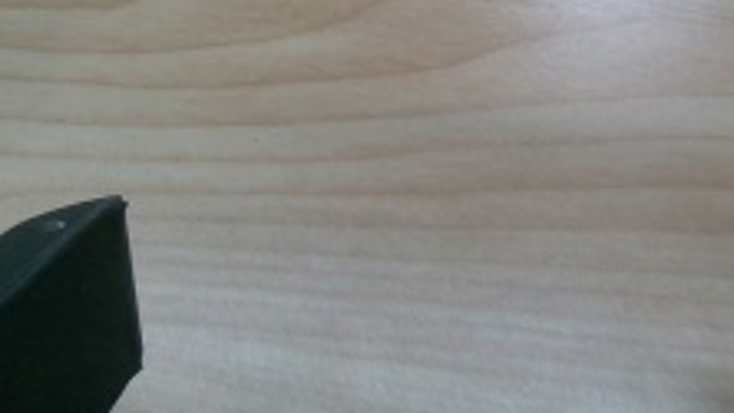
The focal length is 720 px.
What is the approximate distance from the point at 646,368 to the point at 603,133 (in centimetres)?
4.7

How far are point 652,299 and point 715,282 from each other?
0.037 ft

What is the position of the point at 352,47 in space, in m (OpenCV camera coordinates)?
(-0.003, -0.034, 0.155)

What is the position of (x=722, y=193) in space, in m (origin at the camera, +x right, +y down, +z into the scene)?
(0.064, -0.002, 0.125)

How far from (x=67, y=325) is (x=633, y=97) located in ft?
0.363

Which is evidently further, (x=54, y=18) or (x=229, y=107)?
(x=54, y=18)

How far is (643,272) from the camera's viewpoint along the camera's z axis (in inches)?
4.67

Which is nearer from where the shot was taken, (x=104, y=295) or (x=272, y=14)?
(x=104, y=295)

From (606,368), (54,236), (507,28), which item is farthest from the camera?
(507,28)

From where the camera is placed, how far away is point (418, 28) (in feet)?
0.512

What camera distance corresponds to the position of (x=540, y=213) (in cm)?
12.7

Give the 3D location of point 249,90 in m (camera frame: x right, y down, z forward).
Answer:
(-0.024, -0.024, 0.151)

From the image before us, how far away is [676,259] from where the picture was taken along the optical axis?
11.9 cm

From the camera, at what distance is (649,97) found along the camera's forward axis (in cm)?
13.9

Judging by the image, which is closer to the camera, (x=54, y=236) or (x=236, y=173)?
(x=54, y=236)

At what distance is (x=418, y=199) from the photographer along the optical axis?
132mm

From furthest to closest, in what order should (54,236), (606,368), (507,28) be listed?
(507,28) > (606,368) > (54,236)

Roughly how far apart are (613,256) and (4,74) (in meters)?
0.133

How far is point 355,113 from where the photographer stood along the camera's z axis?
144mm

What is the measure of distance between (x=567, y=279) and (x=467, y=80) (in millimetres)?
48

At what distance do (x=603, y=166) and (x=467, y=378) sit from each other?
0.158 ft

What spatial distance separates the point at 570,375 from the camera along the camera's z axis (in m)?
0.111

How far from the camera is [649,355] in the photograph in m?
0.111
